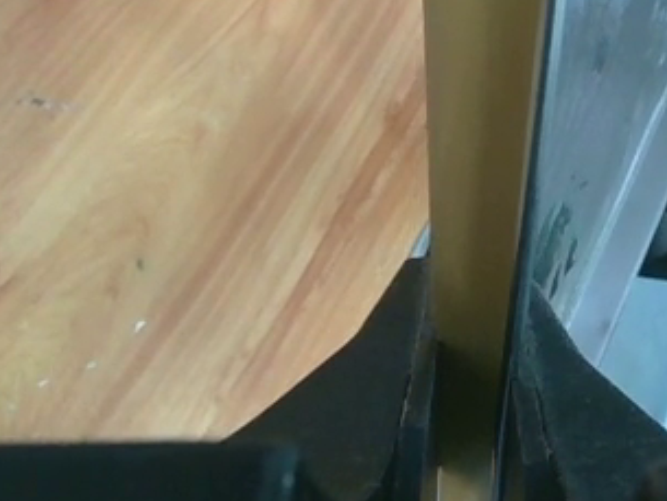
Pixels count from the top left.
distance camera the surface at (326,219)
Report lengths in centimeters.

49.9cm.

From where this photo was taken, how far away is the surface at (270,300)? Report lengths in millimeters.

Close to 477mm.

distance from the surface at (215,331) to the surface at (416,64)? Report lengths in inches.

Around 7.8in.

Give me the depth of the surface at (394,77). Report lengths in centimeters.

The surface at (394,77) sits about 52.7cm away.

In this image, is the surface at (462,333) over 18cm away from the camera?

No

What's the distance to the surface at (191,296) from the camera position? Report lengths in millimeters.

435mm, roughly.

